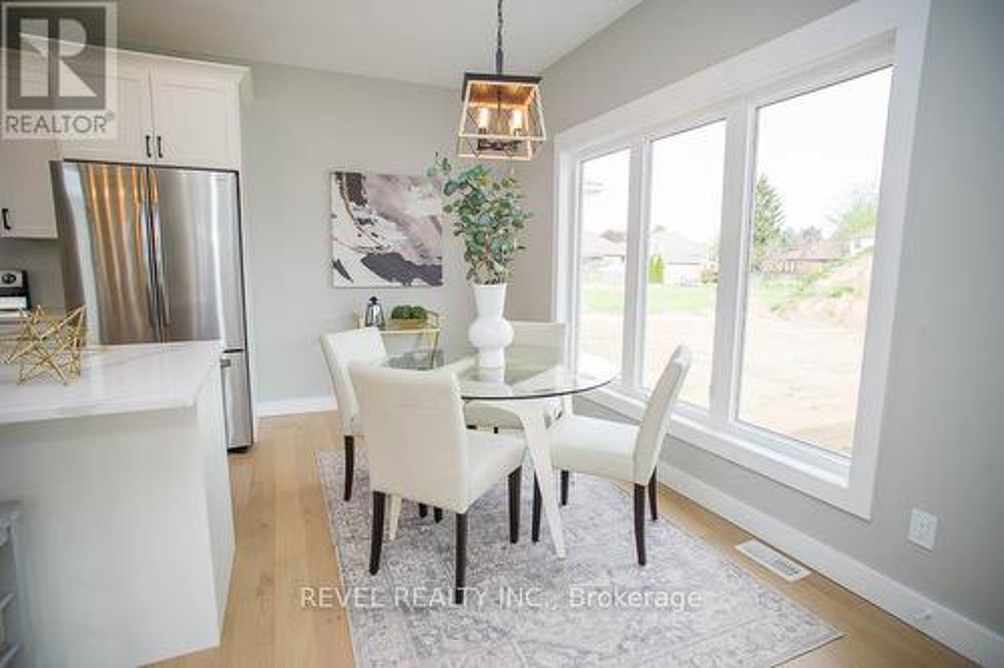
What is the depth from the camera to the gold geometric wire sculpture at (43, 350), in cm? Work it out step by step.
Edge pixels: (0, 344), (87, 344)
True size parallel to the image plane ≈ 26.1 cm
Size in the image = 87 - 0 = 87 px
Focal length ≈ 500 px
Distance from the camera = focal length × true size / size in the image = 500 × 26.1 / 87 = 150.0 cm
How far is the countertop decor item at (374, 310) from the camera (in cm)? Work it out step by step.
Edge pixels: (374, 295), (374, 327)
True size parallel to the image plane ≈ 25.7 cm
Size in the image = 327 - 295 = 32 px
Distance from the camera = focal length × true size / size in the image = 500 × 25.7 / 32 = 401.6 cm
